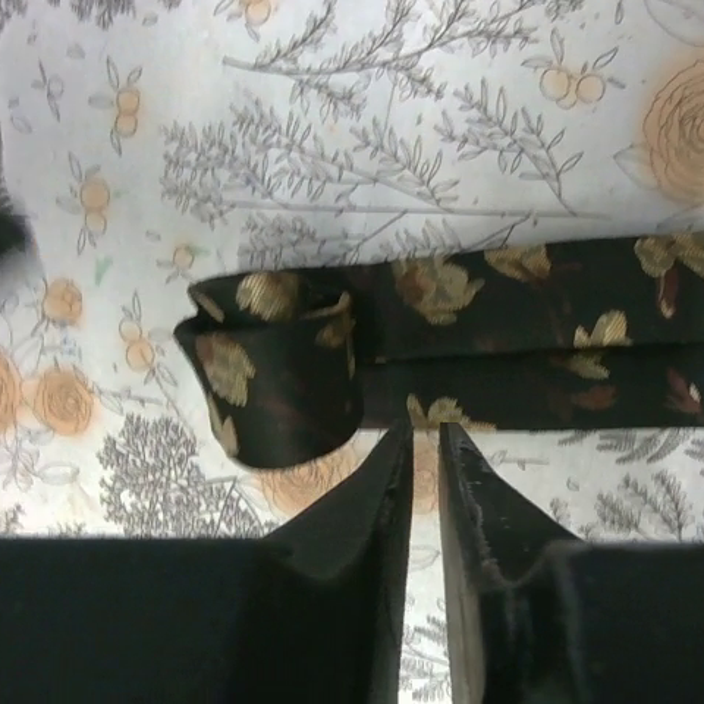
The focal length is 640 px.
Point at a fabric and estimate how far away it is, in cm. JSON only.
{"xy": [701, 329], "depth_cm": 17.6}
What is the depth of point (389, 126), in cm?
20.3
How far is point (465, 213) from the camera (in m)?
0.20
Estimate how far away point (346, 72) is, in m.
0.20
